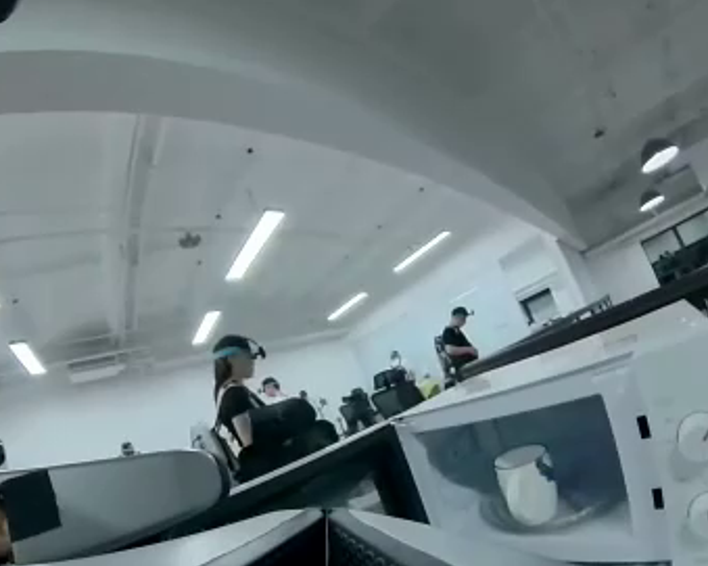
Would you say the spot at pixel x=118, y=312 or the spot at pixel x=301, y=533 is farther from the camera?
the spot at pixel x=118, y=312

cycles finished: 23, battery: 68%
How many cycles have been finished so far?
23 cycles have been finished.

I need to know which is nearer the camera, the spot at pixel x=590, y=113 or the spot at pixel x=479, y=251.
the spot at pixel x=590, y=113

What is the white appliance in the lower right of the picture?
It looks like a microwave oven.

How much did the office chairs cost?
Can't tell from the photo.

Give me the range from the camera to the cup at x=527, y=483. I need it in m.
0.31 m

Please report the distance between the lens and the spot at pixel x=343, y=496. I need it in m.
0.35 m

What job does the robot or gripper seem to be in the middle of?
It seems to be putting a cup into a microwave or taking one out, though a single photo can't confirm which.

